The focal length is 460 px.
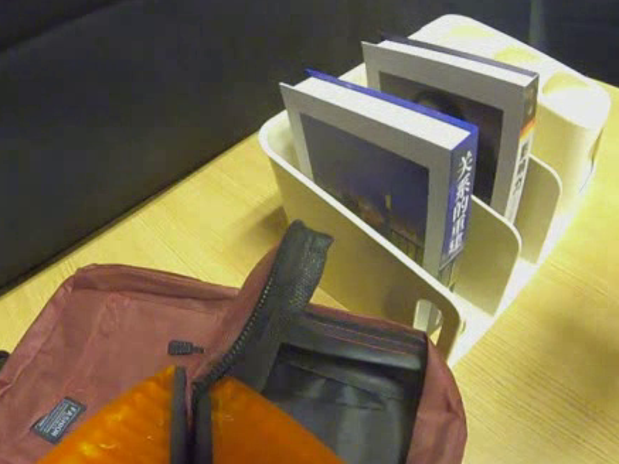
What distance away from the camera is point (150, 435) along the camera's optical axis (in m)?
0.099

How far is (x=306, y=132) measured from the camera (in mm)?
362

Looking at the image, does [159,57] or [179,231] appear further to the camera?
[179,231]

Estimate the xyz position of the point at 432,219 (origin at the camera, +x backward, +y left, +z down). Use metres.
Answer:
(-0.311, -0.087, -0.008)

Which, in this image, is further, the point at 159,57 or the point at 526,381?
the point at 159,57

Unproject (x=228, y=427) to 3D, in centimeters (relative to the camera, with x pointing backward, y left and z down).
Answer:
(-10.7, 1.7, 5.8)

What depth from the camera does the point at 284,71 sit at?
24.07 inches

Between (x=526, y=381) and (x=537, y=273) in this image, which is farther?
(x=537, y=273)

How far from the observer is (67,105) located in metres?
0.414

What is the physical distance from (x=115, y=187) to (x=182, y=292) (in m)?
0.233

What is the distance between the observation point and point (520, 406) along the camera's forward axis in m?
0.361

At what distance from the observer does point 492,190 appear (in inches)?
14.90

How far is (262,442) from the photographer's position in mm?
102

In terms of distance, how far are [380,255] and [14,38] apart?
15.70 inches

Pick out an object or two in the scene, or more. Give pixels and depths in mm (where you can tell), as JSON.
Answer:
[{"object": "bench", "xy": [616, 352]}, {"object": "schoolbag", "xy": [119, 341], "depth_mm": 364}, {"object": "bookshelf", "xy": [391, 270], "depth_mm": 344}]

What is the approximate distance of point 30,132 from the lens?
0.401 meters

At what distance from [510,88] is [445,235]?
0.426 ft

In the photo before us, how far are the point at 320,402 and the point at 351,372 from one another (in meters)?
0.036
